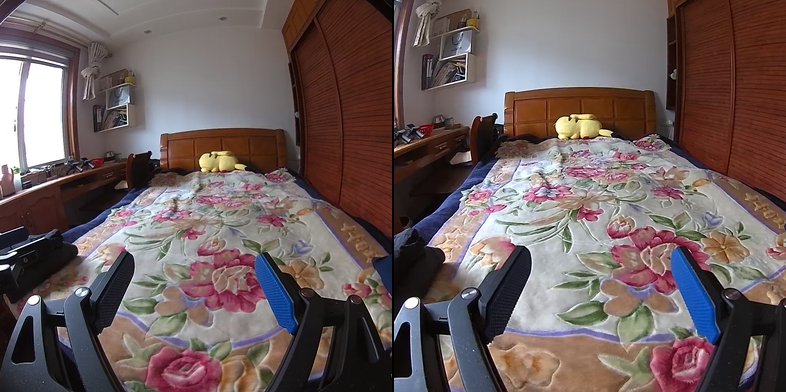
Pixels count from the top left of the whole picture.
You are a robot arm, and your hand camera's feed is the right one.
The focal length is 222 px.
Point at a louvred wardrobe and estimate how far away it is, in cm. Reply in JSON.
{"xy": [767, 96], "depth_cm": 75.3}
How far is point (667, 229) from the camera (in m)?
0.649
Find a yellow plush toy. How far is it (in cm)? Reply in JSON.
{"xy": [579, 126], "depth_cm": 166.0}
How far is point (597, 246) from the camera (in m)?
0.576
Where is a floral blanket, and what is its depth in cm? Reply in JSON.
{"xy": [592, 224], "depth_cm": 67.7}
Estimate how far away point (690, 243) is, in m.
0.574
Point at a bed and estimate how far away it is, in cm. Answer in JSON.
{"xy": [581, 106], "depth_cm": 182.7}
